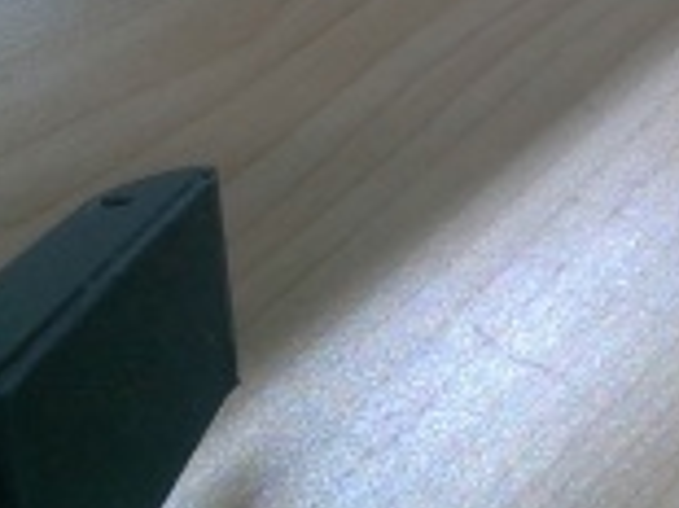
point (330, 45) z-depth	16.1 cm.
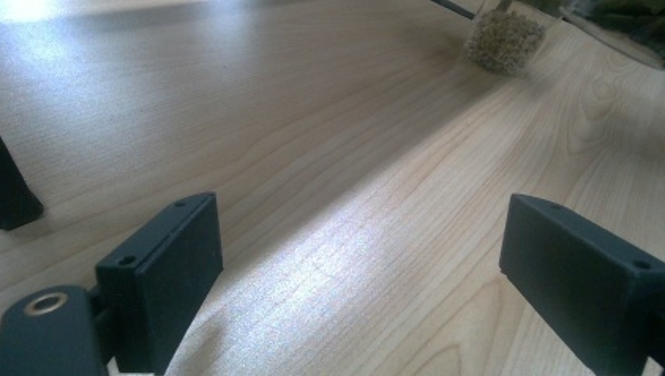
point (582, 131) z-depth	25.9 cm.
